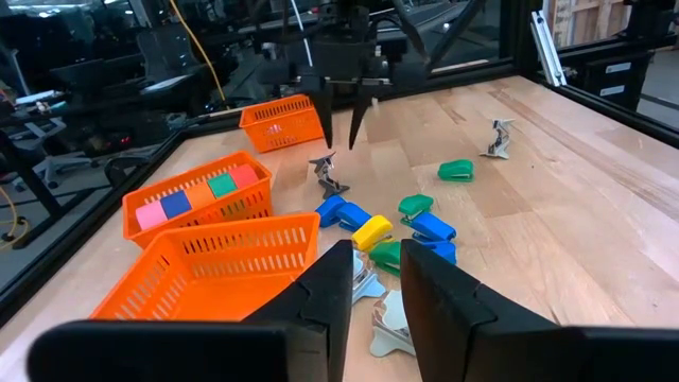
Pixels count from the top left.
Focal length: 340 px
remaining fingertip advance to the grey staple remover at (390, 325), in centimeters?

7.4

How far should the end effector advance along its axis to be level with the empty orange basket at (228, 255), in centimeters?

18.2

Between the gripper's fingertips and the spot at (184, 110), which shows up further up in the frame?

The spot at (184, 110)

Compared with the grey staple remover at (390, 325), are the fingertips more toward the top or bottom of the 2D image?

Top

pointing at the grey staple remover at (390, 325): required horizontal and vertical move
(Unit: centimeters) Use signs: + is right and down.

(1.9, 9.2)

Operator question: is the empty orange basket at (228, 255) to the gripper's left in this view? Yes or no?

Yes

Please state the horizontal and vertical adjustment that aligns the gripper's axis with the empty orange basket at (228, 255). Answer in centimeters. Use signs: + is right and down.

(-11.6, 10.5)

